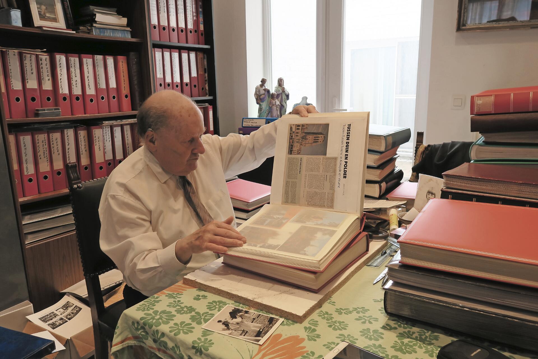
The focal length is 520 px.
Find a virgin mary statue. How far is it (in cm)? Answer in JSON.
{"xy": [282, 96], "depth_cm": 338.3}
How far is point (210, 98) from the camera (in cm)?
333.4
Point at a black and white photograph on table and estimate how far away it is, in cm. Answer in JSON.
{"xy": [243, 324], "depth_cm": 114.3}
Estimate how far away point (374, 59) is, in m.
3.275
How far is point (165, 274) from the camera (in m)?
1.465
